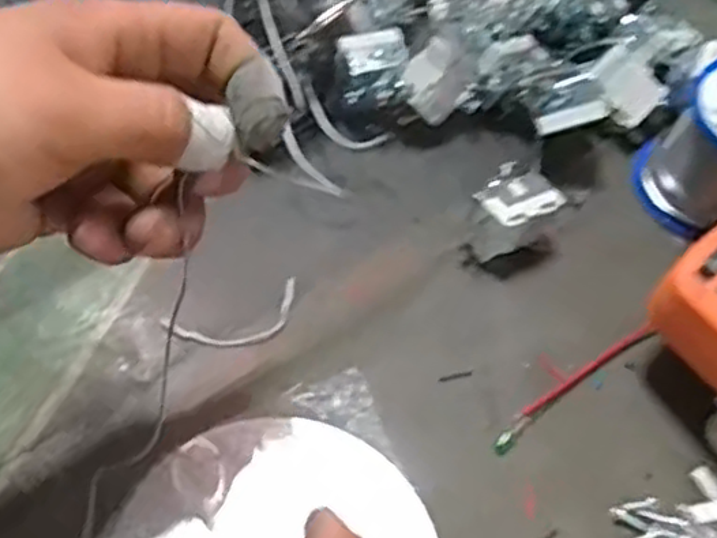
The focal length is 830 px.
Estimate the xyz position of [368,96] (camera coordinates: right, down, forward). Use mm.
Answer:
(5, -85, 405)

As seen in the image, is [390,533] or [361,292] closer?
[390,533]

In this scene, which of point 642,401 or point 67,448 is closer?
point 67,448

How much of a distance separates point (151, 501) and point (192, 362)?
6.4 centimetres

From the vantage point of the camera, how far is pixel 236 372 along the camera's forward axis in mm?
352

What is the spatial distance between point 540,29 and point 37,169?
0.338 metres

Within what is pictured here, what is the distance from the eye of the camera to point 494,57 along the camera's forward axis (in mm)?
424

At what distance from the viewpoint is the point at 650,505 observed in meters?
0.354

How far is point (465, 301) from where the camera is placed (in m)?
0.391

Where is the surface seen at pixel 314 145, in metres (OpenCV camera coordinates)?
(-0.023, -0.063, 0.421)

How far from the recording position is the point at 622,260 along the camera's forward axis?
1.362ft

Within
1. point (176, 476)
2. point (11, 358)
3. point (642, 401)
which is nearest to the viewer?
point (176, 476)

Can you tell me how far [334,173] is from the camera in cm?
41.6

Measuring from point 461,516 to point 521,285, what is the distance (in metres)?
0.113

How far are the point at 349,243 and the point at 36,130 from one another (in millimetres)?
227

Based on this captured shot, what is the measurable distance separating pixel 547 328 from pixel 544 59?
147 mm

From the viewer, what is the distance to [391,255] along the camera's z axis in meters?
0.399

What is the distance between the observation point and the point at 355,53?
15.75 inches

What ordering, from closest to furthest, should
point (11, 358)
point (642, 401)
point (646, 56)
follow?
point (11, 358)
point (642, 401)
point (646, 56)

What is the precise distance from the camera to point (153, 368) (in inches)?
13.73

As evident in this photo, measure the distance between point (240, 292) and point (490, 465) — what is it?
0.130 metres

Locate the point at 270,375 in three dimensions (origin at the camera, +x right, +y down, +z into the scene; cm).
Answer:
(-3.8, 4.5, 35.3)
